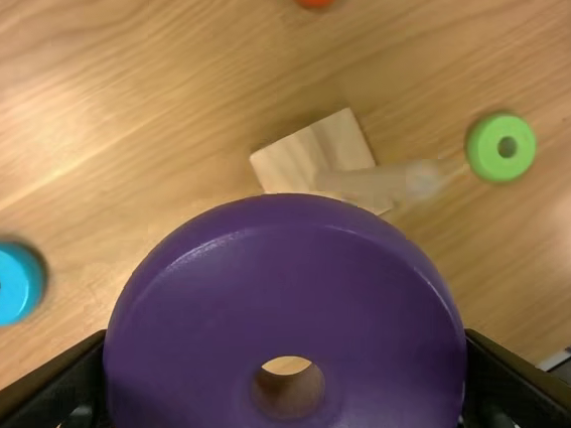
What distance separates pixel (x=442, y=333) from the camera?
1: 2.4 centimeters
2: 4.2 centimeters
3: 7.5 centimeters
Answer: 3: 7.5 centimeters
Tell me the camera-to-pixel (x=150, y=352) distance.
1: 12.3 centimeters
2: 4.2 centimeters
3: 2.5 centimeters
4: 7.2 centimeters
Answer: 4: 7.2 centimeters
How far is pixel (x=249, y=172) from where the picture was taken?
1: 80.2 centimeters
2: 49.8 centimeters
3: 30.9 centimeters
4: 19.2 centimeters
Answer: 3: 30.9 centimeters
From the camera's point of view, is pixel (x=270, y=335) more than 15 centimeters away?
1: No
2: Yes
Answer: 1: No
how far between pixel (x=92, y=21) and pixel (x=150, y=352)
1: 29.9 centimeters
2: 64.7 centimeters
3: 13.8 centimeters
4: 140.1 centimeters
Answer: 1: 29.9 centimeters
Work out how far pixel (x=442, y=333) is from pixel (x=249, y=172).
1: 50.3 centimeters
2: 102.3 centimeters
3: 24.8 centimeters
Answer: 3: 24.8 centimeters
